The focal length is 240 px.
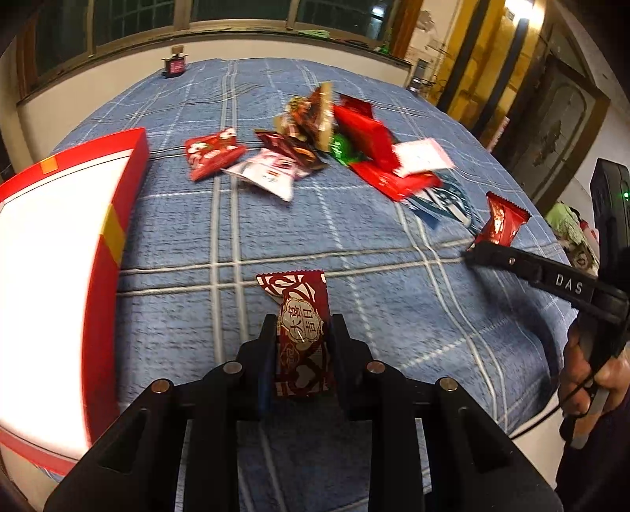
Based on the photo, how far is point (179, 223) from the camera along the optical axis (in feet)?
0.522

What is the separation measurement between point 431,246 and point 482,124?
1.595 m

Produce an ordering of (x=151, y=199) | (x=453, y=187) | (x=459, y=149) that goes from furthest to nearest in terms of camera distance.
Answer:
(x=459, y=149) > (x=453, y=187) > (x=151, y=199)

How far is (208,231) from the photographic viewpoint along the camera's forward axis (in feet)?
0.523

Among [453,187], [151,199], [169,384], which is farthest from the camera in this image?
[453,187]

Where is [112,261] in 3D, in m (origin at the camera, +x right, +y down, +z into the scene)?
(-0.110, 0.002, 0.108)

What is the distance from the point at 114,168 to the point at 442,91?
1799 millimetres

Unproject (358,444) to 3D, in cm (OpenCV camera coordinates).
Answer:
(2.7, 9.1, 9.1)

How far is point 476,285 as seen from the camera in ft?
0.575

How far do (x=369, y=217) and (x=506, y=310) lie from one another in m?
0.160

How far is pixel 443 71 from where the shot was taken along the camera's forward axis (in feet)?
3.443

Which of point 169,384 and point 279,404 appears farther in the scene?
point 279,404

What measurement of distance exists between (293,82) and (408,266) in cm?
40.1

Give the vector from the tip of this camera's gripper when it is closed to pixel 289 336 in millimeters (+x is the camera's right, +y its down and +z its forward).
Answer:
(-6, 1, -22)

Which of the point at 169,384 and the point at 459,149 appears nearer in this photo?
the point at 169,384

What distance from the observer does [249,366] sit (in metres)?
0.082

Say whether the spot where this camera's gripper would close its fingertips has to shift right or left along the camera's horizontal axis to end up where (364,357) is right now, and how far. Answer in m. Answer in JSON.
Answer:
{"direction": "right", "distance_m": 0.023}

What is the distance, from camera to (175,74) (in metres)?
0.412

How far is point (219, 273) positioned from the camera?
0.142 m

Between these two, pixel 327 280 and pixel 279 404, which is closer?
pixel 279 404

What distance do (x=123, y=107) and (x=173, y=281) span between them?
408 mm

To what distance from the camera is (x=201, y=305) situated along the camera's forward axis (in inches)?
5.02

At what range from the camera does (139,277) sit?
0.128 meters

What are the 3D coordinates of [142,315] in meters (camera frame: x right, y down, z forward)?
(-0.092, 0.033, 0.115)

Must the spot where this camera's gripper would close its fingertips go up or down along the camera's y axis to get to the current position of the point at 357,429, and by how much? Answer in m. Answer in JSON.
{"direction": "down", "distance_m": 0.050}

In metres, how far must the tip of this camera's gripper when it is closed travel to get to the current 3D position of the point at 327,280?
0.034

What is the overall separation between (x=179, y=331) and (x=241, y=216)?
0.306 feet
